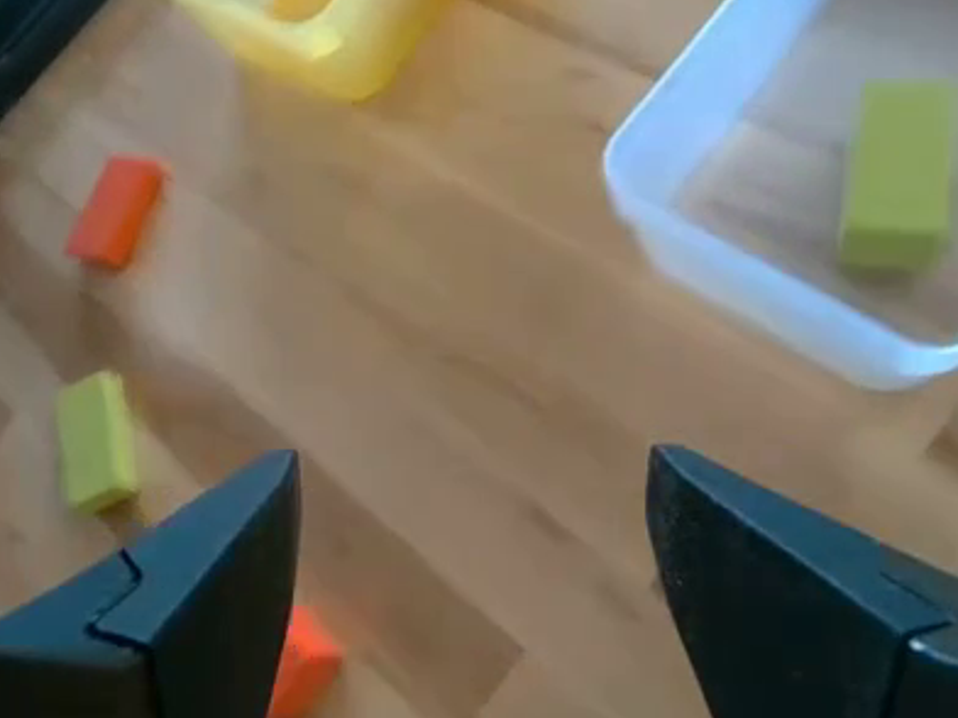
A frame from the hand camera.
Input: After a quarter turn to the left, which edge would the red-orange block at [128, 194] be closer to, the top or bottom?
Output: bottom
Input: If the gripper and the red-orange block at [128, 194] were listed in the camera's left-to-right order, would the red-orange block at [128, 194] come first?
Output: yes
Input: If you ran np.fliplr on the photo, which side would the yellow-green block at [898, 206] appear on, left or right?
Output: left
